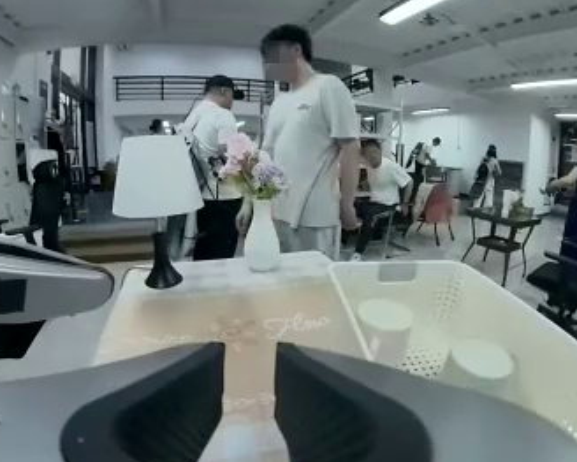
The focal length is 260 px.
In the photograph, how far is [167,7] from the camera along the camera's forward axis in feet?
7.455

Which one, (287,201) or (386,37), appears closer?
(287,201)

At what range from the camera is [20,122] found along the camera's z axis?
5.984 feet

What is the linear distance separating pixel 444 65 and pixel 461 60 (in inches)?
13.75

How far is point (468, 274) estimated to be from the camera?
1.374 ft

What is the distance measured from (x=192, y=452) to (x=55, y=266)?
0.425ft

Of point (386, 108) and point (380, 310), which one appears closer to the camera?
point (380, 310)

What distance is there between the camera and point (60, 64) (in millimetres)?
3110

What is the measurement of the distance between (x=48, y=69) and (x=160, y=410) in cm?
523.6

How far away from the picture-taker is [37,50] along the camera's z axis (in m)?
2.112

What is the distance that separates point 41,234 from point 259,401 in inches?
81.70

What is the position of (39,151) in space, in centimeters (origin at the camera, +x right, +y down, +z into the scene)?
(-277.6, -87.5, 215.6)

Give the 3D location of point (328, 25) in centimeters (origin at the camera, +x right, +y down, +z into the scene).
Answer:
(52.8, -241.5, 265.5)

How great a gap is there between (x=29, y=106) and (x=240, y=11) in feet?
8.972

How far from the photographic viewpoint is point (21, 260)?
106 mm

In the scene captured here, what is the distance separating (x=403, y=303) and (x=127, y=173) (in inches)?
23.68

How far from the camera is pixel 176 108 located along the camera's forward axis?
16.213 feet

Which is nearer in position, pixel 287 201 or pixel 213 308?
pixel 213 308

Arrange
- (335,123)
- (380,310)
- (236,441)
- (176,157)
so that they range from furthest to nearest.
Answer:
(335,123), (176,157), (380,310), (236,441)

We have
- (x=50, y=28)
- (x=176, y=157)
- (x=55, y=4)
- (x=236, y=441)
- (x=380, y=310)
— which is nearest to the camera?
(x=236, y=441)

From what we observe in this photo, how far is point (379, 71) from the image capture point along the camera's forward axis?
3.841 metres

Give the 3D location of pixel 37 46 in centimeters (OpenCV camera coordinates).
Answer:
(-318.6, -239.9, 207.9)

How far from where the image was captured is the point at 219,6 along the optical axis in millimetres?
2400
